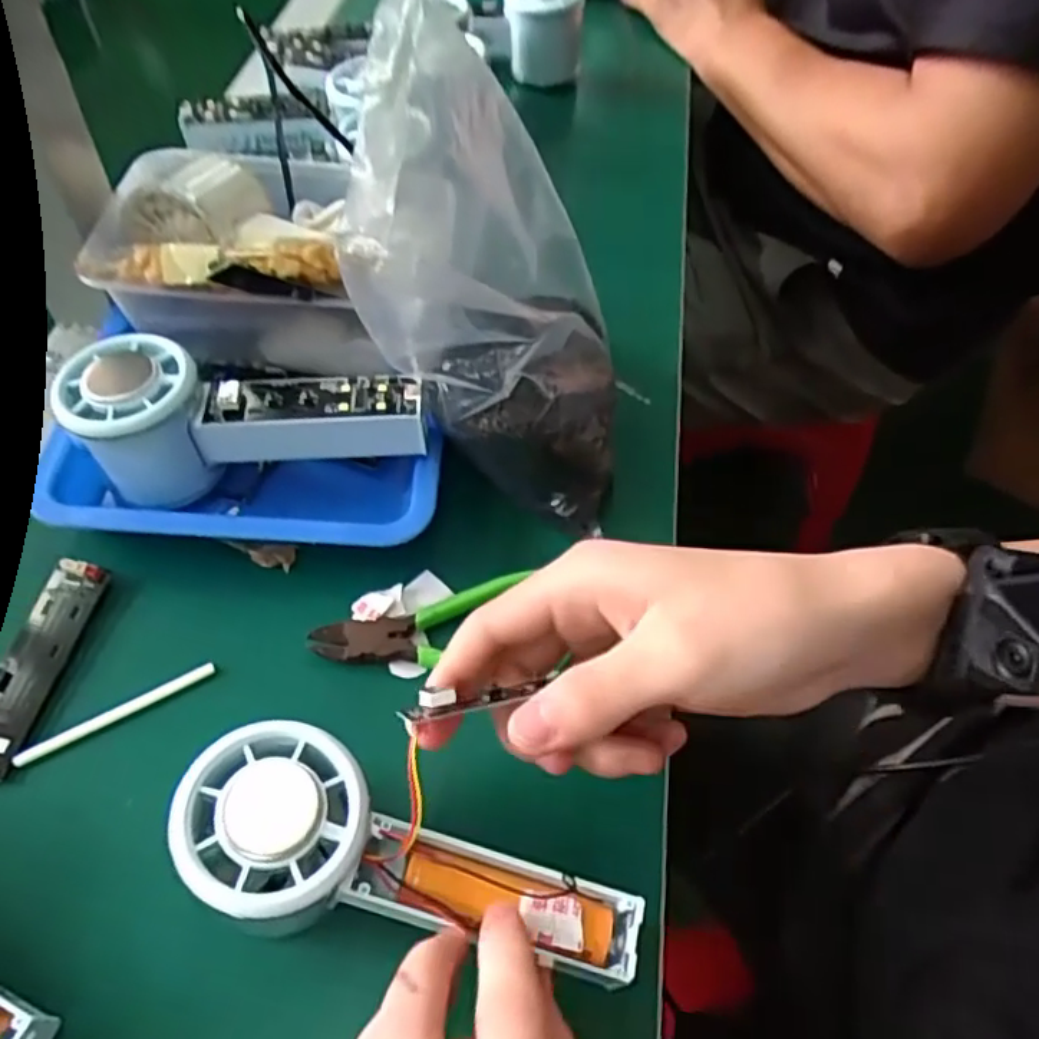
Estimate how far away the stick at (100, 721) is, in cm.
31.7
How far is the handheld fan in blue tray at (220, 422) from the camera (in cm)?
36.3
